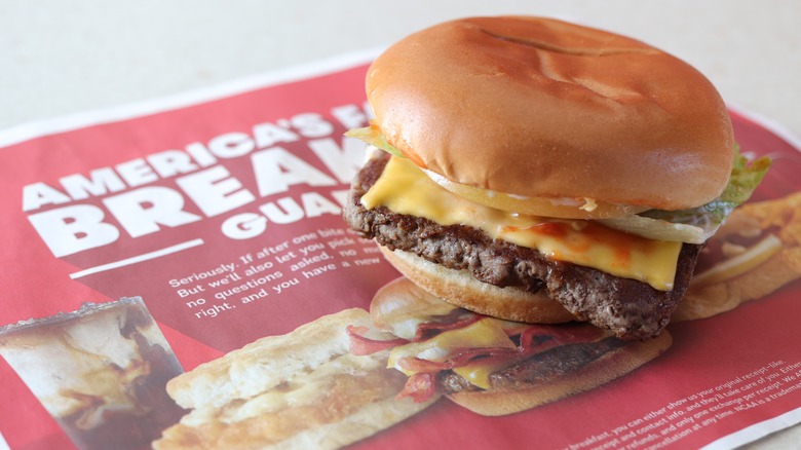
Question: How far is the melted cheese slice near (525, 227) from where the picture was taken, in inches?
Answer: 15.4 in.

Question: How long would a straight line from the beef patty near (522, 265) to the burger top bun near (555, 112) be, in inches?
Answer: approx 1.8 in

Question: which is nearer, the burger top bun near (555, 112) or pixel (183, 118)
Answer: The burger top bun near (555, 112) is nearer.

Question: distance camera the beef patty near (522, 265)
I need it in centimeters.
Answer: Around 38.6 cm.

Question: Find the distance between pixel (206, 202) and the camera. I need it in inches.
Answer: Around 18.0 in.

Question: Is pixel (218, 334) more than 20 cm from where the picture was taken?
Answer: Yes.

